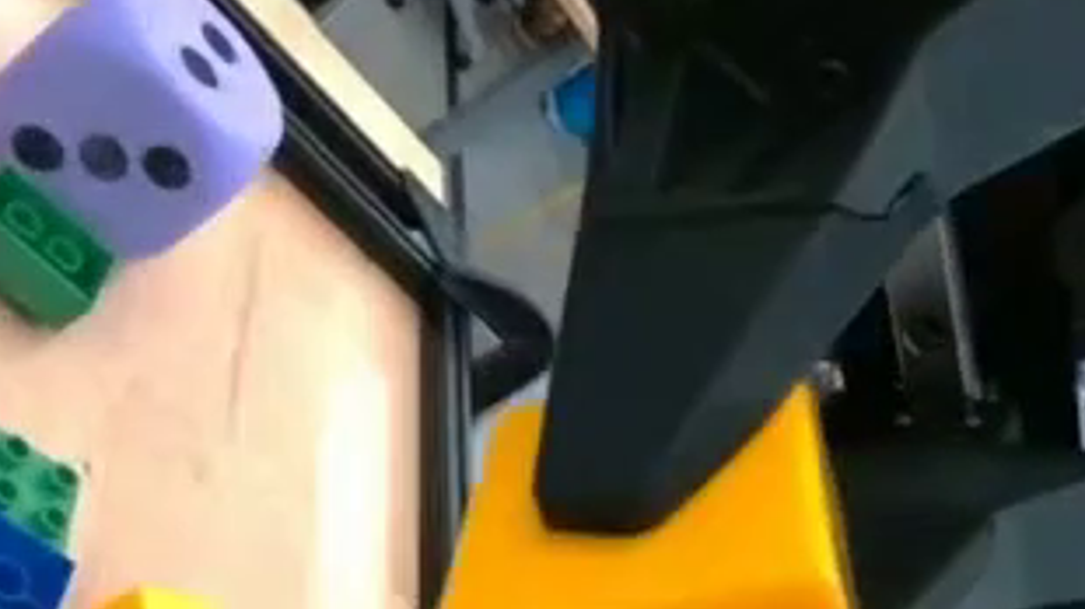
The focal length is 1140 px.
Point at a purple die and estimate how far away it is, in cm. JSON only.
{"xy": [131, 113], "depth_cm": 38.4}
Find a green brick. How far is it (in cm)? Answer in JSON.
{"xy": [29, 246], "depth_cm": 36.7}
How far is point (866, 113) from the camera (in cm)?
10.7
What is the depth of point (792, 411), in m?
0.10
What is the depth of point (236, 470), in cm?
44.4
